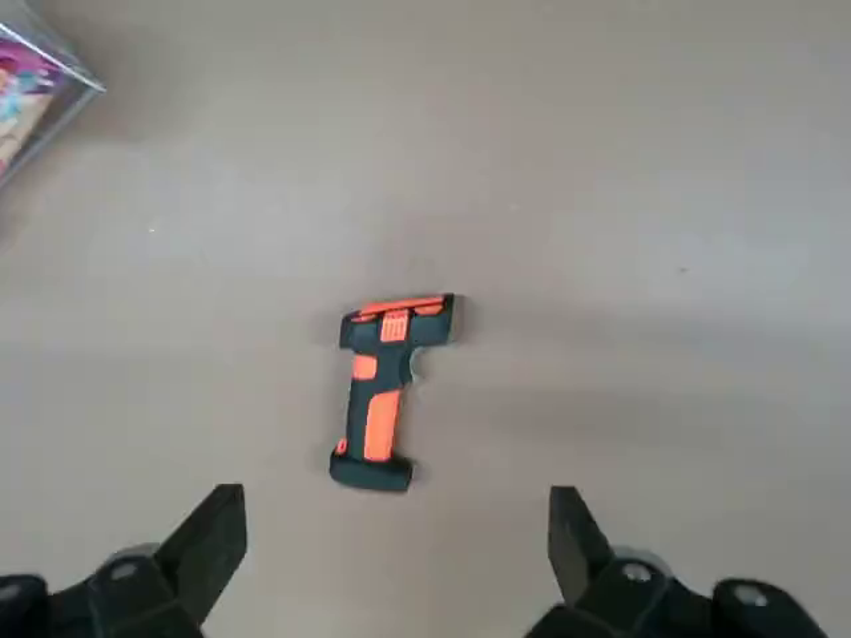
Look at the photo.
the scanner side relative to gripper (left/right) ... Left.
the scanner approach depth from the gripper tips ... 303 millimeters.
